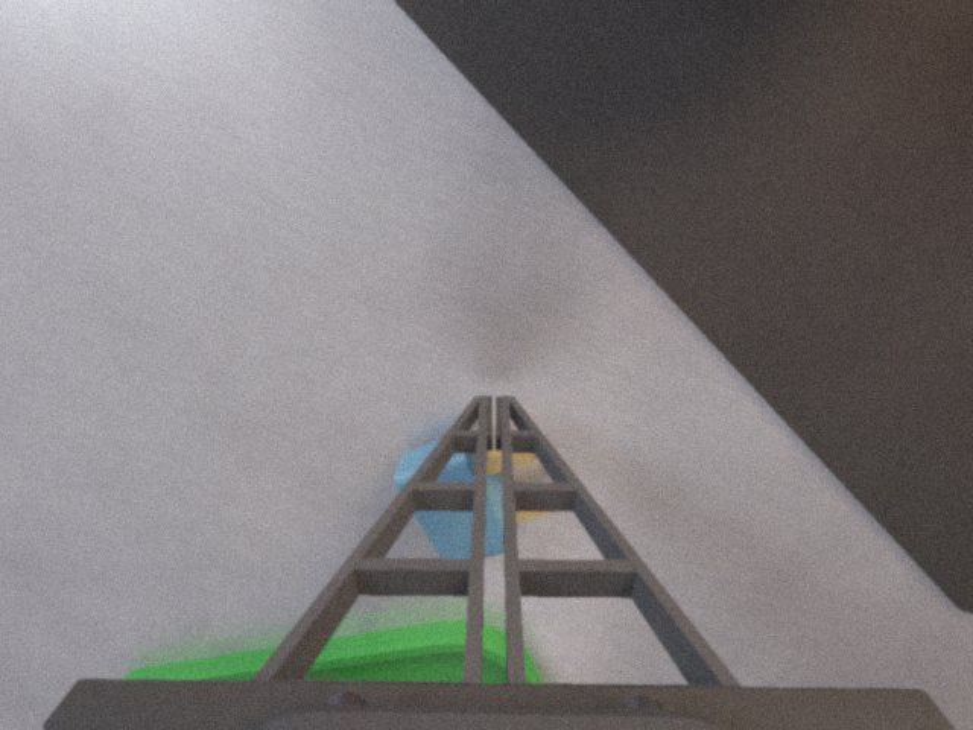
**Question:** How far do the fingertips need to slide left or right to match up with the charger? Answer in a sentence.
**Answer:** Taken left-right from the claw, the charger is located 1.2 centimeters left.

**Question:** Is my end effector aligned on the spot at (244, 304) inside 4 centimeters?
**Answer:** no

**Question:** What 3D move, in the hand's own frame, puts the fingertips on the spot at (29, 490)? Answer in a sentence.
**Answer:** The end effector reaches the spot at (29, 490) with its fingertips after moving 18.9 centimeters left, 5.5 centimeters down and 2.0 centimeters forward.

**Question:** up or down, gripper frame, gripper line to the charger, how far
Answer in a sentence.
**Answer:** According to the wrist camera, the charger sits relative to the claw's center line at 4.2 centimeters down.

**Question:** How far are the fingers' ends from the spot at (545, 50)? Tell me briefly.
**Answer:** The spot at (545, 50) lies roughly 9.2 centimeters from the fingertips.

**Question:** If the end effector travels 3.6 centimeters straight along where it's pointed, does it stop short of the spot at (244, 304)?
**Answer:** no

